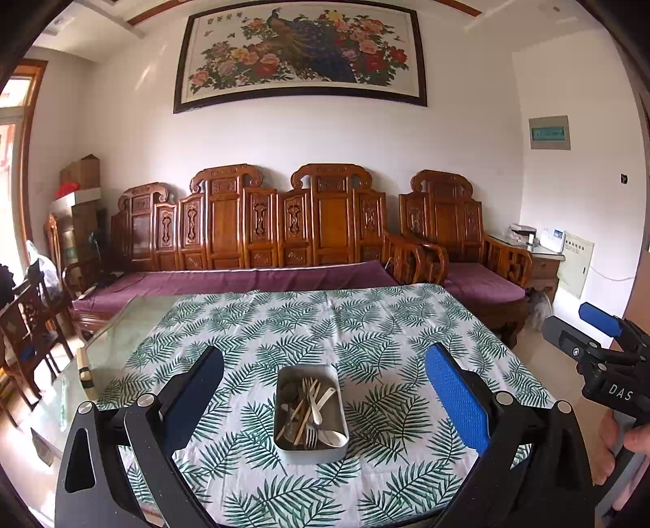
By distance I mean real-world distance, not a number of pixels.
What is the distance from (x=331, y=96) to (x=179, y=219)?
1344mm

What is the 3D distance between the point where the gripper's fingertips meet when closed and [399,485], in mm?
362

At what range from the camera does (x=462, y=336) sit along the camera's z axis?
66.9 centimetres

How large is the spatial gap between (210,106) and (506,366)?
2.09 meters

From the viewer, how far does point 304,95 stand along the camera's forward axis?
53.22 inches

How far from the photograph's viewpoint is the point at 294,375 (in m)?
0.51

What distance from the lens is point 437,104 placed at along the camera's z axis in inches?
54.88

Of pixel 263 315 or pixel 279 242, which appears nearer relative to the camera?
pixel 263 315

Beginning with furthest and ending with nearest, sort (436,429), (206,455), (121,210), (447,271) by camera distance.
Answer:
1. (121,210)
2. (447,271)
3. (436,429)
4. (206,455)

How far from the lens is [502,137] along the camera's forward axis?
1.48 metres

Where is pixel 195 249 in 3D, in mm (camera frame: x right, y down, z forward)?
(-882, -186, 1535)

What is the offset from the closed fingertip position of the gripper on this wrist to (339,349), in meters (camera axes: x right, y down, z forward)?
(0.040, 0.159, 0.515)

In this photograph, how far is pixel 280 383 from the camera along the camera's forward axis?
19.05 inches

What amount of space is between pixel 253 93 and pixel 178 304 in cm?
141.8

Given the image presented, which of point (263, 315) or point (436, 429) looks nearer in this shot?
point (436, 429)

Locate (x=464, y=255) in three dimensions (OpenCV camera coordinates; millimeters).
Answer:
(1038, -154, 1648)

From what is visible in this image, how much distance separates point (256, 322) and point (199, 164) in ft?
4.36

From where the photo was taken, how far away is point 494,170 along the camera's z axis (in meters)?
1.58

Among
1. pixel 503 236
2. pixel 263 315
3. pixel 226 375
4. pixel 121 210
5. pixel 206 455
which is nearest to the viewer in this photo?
pixel 206 455

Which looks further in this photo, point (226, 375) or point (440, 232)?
point (440, 232)

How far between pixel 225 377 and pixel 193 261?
1.26 m

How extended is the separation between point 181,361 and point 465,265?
171.0 cm

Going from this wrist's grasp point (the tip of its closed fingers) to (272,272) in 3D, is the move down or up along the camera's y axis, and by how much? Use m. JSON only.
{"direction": "up", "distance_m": 0.059}

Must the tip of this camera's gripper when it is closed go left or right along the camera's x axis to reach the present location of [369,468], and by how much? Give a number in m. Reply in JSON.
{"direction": "right", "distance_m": 0.075}

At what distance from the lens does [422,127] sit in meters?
1.46

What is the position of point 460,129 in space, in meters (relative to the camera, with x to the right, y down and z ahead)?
(1.036, -1.126, 1.464)

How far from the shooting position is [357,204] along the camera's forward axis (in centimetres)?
157.0
